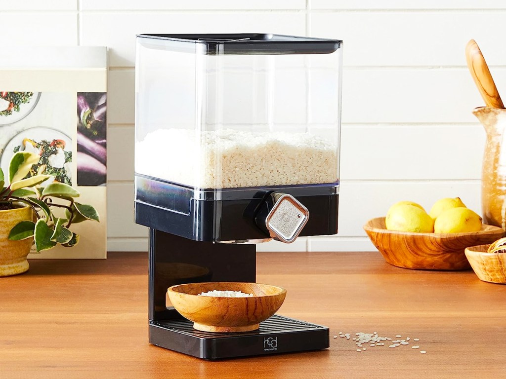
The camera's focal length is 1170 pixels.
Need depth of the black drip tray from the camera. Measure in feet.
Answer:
4.3 feet
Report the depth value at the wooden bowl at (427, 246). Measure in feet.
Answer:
5.9 feet
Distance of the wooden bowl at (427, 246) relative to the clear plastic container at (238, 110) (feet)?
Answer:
1.9 feet
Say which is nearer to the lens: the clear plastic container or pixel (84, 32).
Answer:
The clear plastic container
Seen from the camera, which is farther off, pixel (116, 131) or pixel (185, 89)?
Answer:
Pixel (116, 131)
